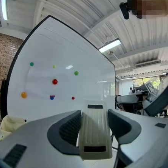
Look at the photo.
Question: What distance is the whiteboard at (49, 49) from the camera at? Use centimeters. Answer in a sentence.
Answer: The whiteboard at (49, 49) lies at roughly 33.7cm from the camera.

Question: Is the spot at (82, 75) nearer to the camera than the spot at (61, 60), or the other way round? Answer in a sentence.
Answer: Looking at the spot at (61, 60) and the spot at (82, 75), the camera sits closer to the spot at (61, 60).

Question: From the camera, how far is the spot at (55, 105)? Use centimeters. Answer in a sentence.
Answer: From where the picture was taken, the spot at (55, 105) is about 35.3cm away.

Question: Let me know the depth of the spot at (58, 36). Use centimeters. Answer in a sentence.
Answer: Measured from the camera, the spot at (58, 36) is 36.8cm away.

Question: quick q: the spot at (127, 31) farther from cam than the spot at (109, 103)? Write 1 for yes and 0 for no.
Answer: 1

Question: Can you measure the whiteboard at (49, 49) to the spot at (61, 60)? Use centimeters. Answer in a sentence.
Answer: The estimated distance from the spot at (61, 60) to the whiteboard at (49, 49) is 11.8cm.

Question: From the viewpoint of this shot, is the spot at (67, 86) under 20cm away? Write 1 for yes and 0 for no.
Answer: 0

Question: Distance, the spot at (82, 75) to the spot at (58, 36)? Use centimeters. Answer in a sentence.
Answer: As the crow flies, the spot at (82, 75) to the spot at (58, 36) is 39.2cm.

